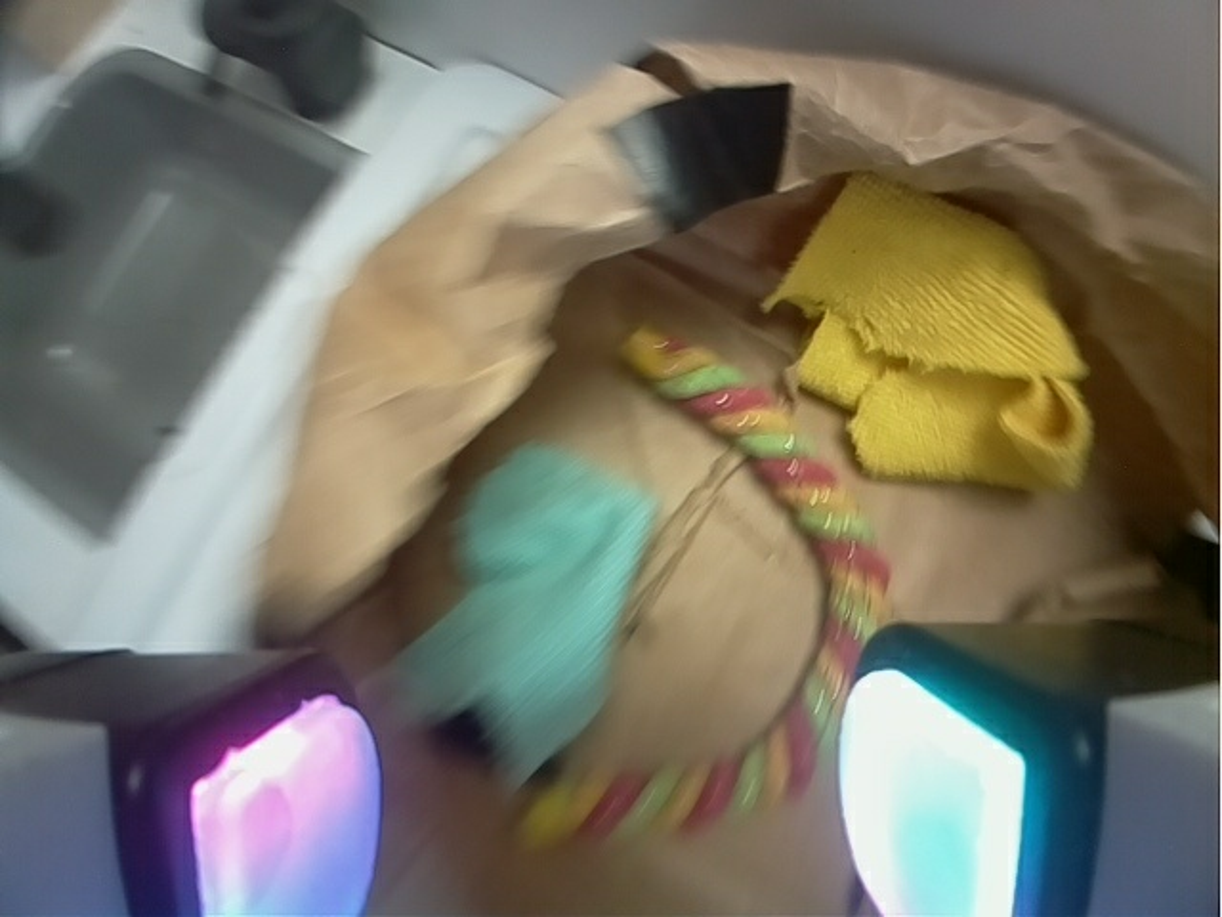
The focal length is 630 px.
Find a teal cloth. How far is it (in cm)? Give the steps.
Pixel: (537, 595)
Opposite edges: (478, 725), (597, 467)
Apparent span = sqrt((597 - 478)^2 + (725 - 467)^2) = 284 px
Actual span ≈ 7.9 cm
Distance from the camera = focal length * actual span / apparent span = 630 * 7.9 / 284 = 17.5 cm
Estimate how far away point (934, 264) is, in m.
0.166
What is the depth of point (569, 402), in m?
0.216
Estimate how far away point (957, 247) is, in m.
0.162
